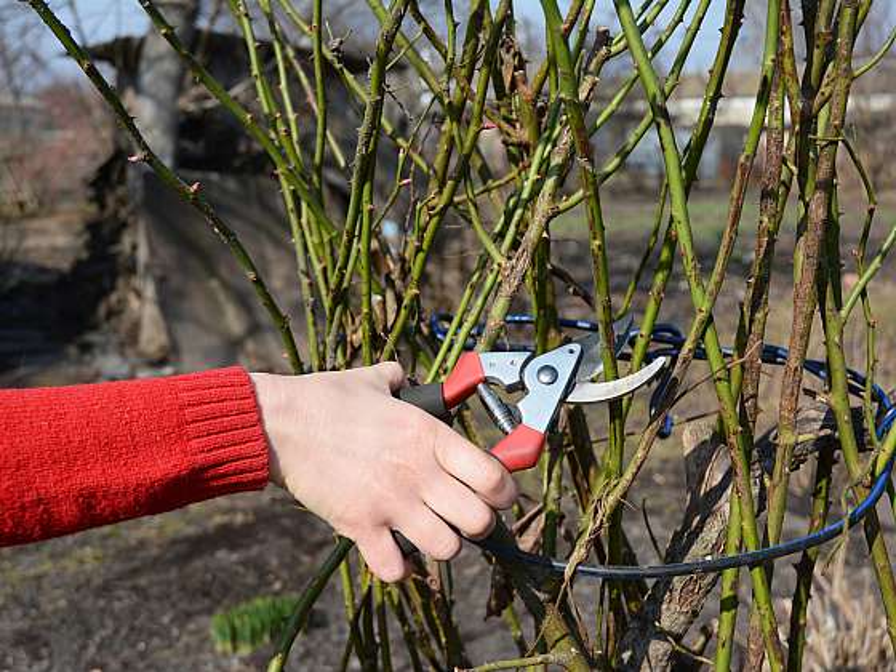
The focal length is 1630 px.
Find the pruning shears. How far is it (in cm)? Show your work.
Location: (536, 389)
Edge pixels: (402, 399), (664, 360)
Size in the image = √((664 - 402)² + (399 - 360)²) = 265 px
Real size ≈ 15.0 cm
Depth = focal length × real size / size in the image = 1630 × 15.0 / 265 = 92.3 cm
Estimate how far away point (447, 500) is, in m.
0.828
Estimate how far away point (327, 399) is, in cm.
84.6
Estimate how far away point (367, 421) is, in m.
0.841
